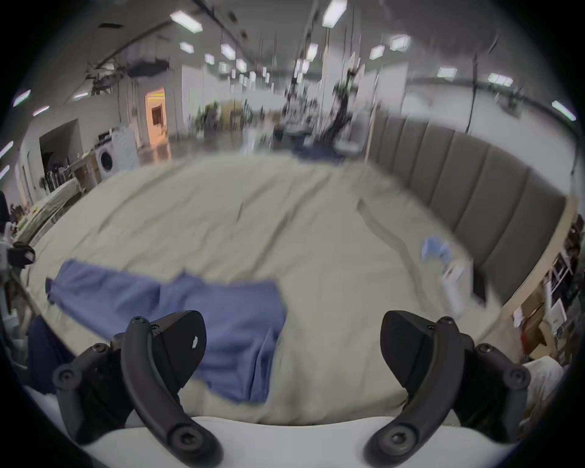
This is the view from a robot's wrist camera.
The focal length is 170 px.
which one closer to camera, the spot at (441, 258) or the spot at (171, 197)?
the spot at (441, 258)
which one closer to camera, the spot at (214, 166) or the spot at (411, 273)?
the spot at (411, 273)
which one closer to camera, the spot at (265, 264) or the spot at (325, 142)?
the spot at (265, 264)
